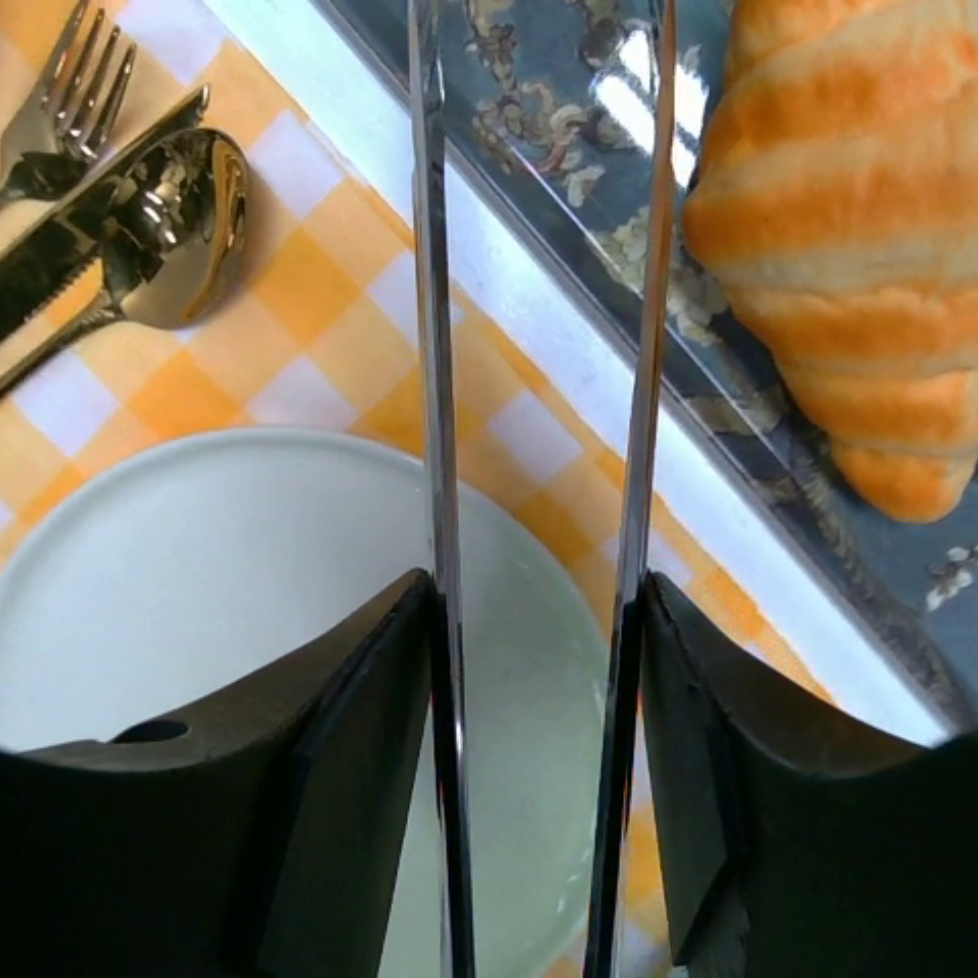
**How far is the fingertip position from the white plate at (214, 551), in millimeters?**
140 mm

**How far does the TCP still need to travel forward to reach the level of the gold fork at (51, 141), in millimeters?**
140 mm

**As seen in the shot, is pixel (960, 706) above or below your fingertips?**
Below

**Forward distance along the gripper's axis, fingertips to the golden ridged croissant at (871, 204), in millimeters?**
64 mm

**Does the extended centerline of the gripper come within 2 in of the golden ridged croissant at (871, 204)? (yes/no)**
No

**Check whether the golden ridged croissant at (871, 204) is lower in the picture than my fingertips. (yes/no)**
No

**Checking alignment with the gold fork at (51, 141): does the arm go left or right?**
Left

